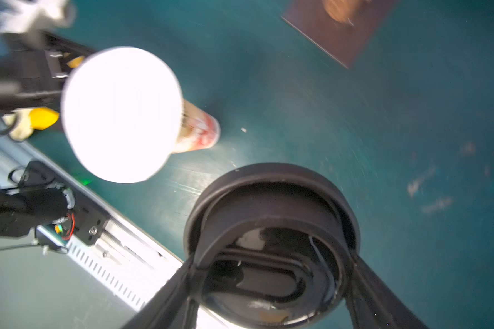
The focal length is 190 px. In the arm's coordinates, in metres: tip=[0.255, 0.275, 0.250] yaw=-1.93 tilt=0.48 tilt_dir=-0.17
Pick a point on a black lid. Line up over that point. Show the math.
Black lid: pixel (268, 176)
Going straight down, the gripper lands at: (280, 195)
Error right in the image ≈ 0.002 m
Error up in the image ≈ 0.046 m
Image right, in the arm's axes = (cos(yaw), sin(yaw)) = (cos(-1.93), sin(-1.93)) = (-0.352, -0.936)
Image up, in the arm's axes = (-sin(yaw), cos(yaw)) = (0.936, -0.352)
Move = error right × image right + error up × image up = 0.002 × (-0.352, -0.936) + 0.046 × (0.936, -0.352) = (0.042, -0.018) m
New position = tip + move = (0.255, 0.275) + (0.042, -0.018) = (0.297, 0.257) m
Distance to move = √(0.042² + (-0.018)²) = 0.046 m
Lined up before the move (within 0.02 m)? 0.046 ≥ 0.02, so no
